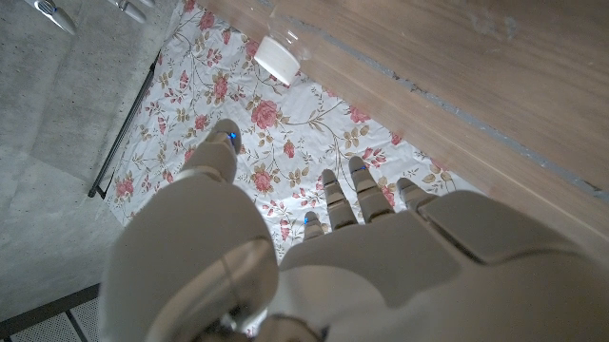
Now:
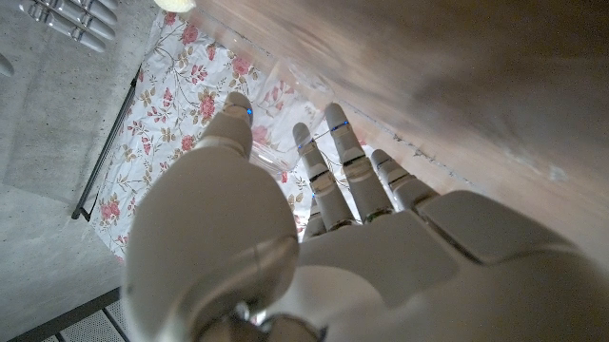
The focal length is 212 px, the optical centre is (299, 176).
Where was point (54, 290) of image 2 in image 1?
[67, 267]
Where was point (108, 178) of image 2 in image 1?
[124, 156]
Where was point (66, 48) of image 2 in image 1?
[94, 31]
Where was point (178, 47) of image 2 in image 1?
[195, 33]
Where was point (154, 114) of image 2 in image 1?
[171, 95]
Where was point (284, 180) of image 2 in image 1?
[290, 156]
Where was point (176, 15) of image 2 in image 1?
[195, 3]
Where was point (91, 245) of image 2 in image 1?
[104, 226]
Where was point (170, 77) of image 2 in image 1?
[187, 60]
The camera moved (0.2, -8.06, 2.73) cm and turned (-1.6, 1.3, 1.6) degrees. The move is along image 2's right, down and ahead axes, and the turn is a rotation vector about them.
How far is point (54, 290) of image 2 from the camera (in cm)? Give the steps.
Match in image 1: (67, 267)
Lens distortion: small, but non-square pixels can throw off triangulation
Depth by eye ≈ 104.0 cm
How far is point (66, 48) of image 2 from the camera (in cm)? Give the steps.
Match in image 1: (94, 31)
Lens distortion: small, but non-square pixels can throw off triangulation
Depth by eye ≈ 61.5 cm
